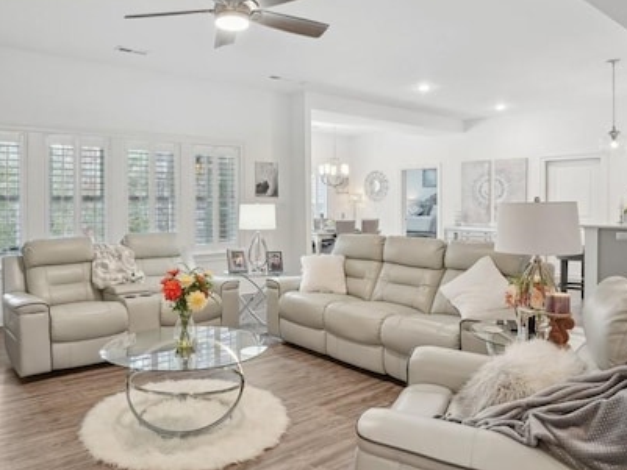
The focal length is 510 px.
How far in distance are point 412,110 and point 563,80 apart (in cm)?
254

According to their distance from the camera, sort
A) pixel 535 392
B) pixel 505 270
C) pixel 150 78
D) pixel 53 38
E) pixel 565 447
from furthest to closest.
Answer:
pixel 150 78
pixel 53 38
pixel 505 270
pixel 535 392
pixel 565 447

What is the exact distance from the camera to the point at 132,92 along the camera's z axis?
5.95 m

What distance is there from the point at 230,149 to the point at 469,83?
3.32 meters

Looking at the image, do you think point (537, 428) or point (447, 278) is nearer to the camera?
point (537, 428)

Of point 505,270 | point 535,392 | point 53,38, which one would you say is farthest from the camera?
point 53,38

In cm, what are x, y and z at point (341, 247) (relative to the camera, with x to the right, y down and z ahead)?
(25, 11, 496)

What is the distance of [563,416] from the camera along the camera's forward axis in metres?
1.63

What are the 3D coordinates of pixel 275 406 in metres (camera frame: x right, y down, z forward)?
(-0.25, 1.09, 3.31)

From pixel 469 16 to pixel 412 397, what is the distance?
3.38 metres

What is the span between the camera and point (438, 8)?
4.14 meters

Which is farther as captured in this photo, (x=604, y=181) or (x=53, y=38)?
(x=604, y=181)

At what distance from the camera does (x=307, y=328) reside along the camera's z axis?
4465 mm

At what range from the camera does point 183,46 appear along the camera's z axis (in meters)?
5.08

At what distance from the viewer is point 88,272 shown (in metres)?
4.47

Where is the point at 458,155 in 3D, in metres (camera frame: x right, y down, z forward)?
(2.77, -1.57, 10.13)

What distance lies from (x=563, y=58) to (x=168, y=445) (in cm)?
551

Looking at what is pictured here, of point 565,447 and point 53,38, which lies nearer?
point 565,447

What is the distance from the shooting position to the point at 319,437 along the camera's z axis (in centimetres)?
295

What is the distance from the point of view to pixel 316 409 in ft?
10.9

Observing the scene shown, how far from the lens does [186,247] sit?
21.1 feet

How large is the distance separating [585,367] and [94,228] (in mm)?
5219

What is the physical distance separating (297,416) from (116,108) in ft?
14.3
